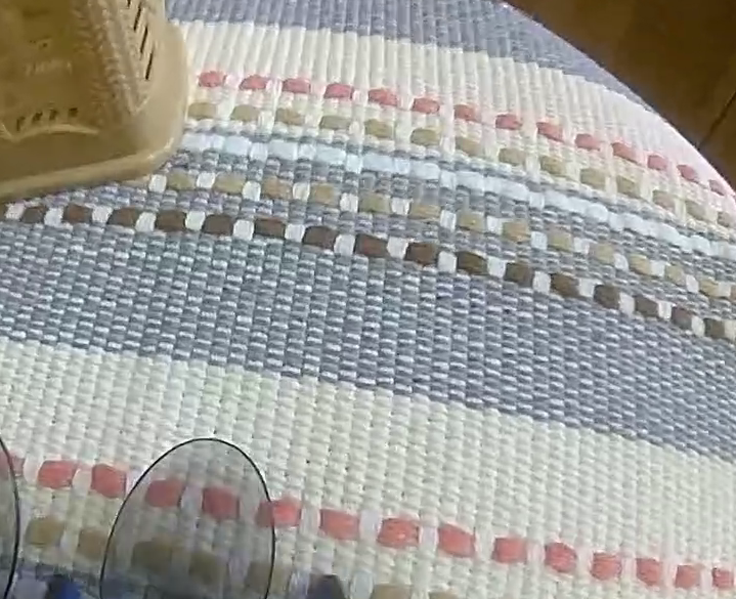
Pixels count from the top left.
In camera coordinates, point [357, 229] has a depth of 0.162 meters.
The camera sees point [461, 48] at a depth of 0.202 meters.
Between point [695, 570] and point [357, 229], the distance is 0.122 meters.
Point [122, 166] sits 0.159 meters from the camera.
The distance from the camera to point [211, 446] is 0.131 meters.
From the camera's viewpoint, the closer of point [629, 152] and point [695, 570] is point [695, 570].
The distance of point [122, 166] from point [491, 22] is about 0.141 meters.
